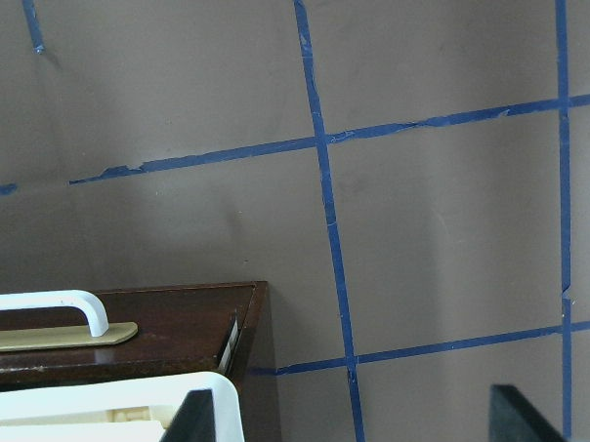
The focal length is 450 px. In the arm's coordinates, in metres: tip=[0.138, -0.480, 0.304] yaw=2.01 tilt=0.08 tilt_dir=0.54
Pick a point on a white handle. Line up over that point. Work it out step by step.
White handle: at (68, 298)
Going straight down, the gripper lands at: (324, 238)
Error right in the image: about -0.196 m
Error up in the image: about -0.017 m
Image right, in the arm's axes = (cos(yaw), sin(yaw)) = (cos(2.01), sin(2.01)) = (-0.425, 0.905)
Image up, in the arm's axes = (-sin(yaw), cos(yaw)) = (-0.905, -0.425)
Move = error right * image right + error up * image up = -0.196 * (-0.425, 0.905) + (-0.017) * (-0.905, -0.425) = (0.099, -0.170) m
Goal = tip + move = (0.138, -0.480) + (0.099, -0.170) = (0.237, -0.650) m
Distance to move = sqrt(0.099^2 + (-0.170)^2) = 0.197 m
Lined up before the move (within 0.02 m)? 0.197 >= 0.02, so no
